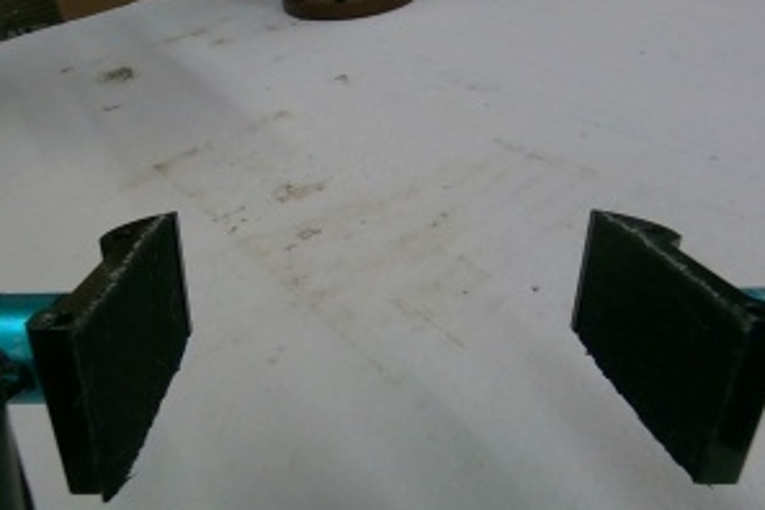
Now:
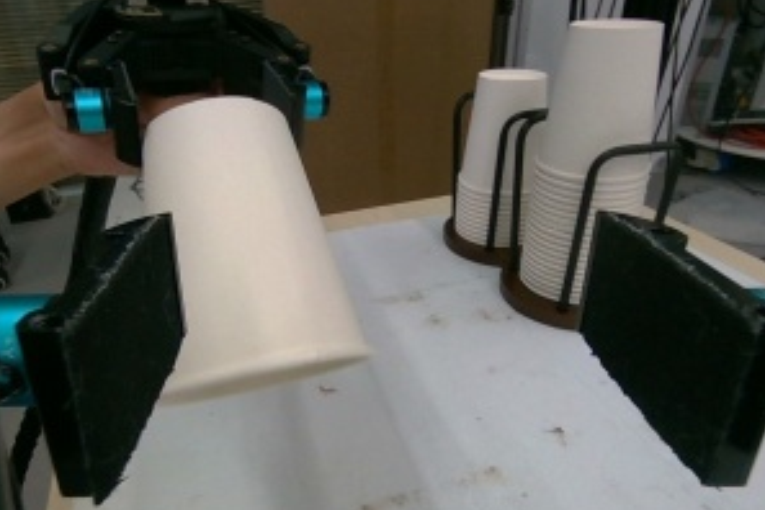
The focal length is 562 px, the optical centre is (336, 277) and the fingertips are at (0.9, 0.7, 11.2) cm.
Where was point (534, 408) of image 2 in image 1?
[320, 68]
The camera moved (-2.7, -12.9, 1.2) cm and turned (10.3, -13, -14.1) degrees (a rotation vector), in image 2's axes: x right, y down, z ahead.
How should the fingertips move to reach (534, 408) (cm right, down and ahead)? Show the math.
Match in image 1: (320, 68)
Lens distortion: small
Without the rotation = (320, 68) rotated by (-10.3, 13, 14.1) degrees = (484, 190)
Shift in y = 190 - 408 = -218 px
Pixels from centre = 190 - 277 = -87 px
Depth = (focal length * move down - pixels from centre * move ahead) / shift = (562 * (-12.9) - (-87) * 1.2) / (-218) = (-7249.8 - (-104.4)) / (-218) = -7145.4 / (-218) = 32.8 cm
Right of the camera = (x - centre x) * depth / focal length = (534 - 336) * 32.8 / 562 = 11.6 cm
Down from the camera = (y - centre y) * depth / focal length = (408 - 277) * 32.8 / 562 = 7.6 cm
From the fingertips = (right, down, depth) - fingertips = (11.6, 7.6, 32.8) - (0.9, 0.7, 11.2) = (10.7, 6.9, 21.6) cm
Is that point where the fingertips would close? no
